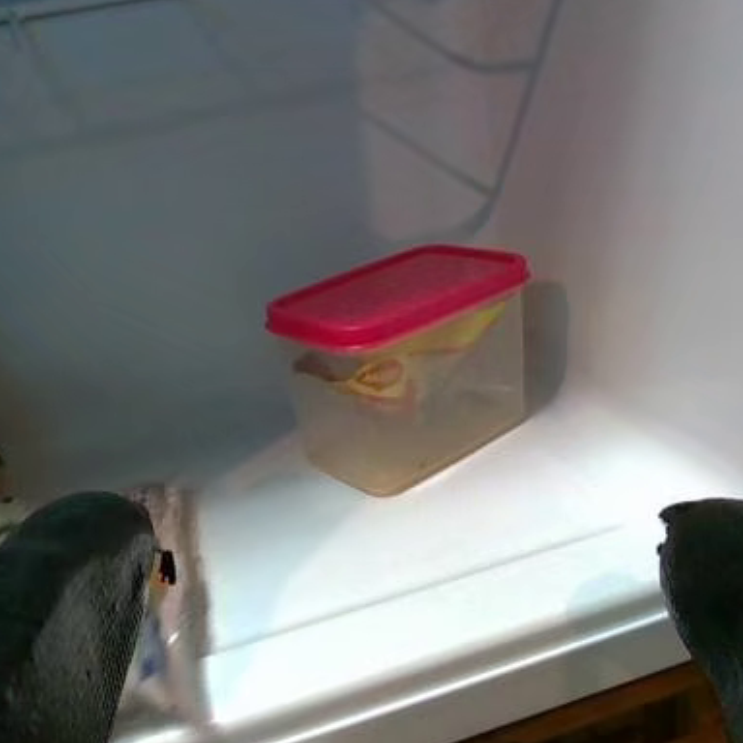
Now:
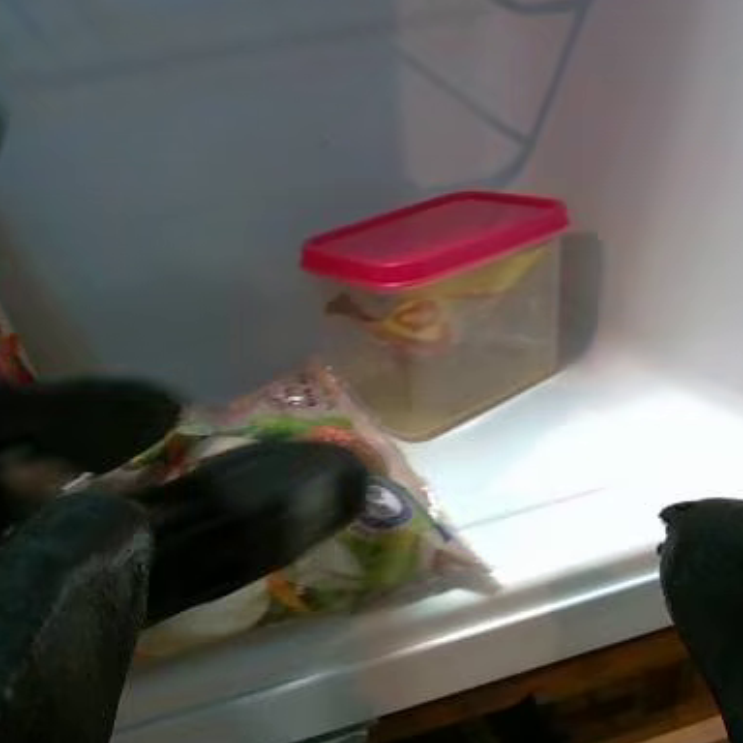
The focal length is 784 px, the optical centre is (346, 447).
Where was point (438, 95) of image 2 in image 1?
[401, 152]
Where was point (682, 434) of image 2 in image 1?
[644, 483]
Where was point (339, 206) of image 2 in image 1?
[309, 261]
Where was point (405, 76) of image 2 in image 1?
[368, 135]
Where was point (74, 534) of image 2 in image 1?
on the gripper
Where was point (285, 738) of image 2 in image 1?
out of view
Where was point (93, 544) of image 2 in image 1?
on the gripper
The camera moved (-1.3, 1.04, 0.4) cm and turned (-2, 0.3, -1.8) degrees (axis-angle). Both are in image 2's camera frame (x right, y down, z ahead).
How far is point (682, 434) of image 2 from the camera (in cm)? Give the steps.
In image 1: (644, 483)
Lens distortion: small
Corrected for the turn = (644, 483) rotated by (2, -0.3, 1.8) degrees = (638, 465)
Disparity in x = 638 - 682 = -44 px
Pixels from centre = 638 - 346 = 292 px
Depth = (focal length × move right - pixels from centre × move ahead) / disparity = (784 × (-1.3) - 292 × 0.4) / (-44) = (-1019.2 - 116.8) / (-44) = -1136 / (-44) = 25.8 cm
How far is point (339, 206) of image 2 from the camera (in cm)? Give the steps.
In image 1: (309, 261)
Lens distortion: small
Corrected for the turn = (309, 261) rotated by (2, -0.3, 1.8) degrees = (311, 231)
Disparity in x = 311 - 339 = -28 px
Pixels from centre = 311 - 346 = -35 px
Depth = (focal length × move right - pixels from centre × move ahead) / disparity = (784 × (-1.3) - (-35) × 0.4) / (-28) = (-1019.2 - (-14)) / (-28) = -1005.2 / (-28) = 35.9 cm
